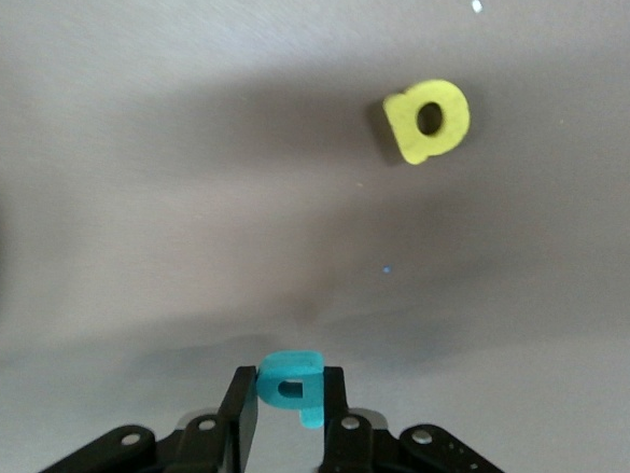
[request] Along the viewing direction, how far away is point <514, 43>? I need it in cm.
[reply] 13.6
[request] What's the depth of point <94, 444> in this frame? I need it in cm.
[reply] 10.8
[request] What's the distance to point <477, 398> from the camera position? I need it in cm.
[reply] 19.5
[request] Where along the depth axis is point <488, 317>, counting from the camera? I need it in cm.
[reply] 17.8
[request] Check whether the distance from the camera to point <344, 189> is below 9 centimetres. True or false?
[reply] false
[request] How far off is point <598, 314> from whoever took this picture? I need it in cm.
[reply] 17.8
[request] Give the depth of point <83, 427> relative to the camera. I need it in cm.
[reply] 19.9
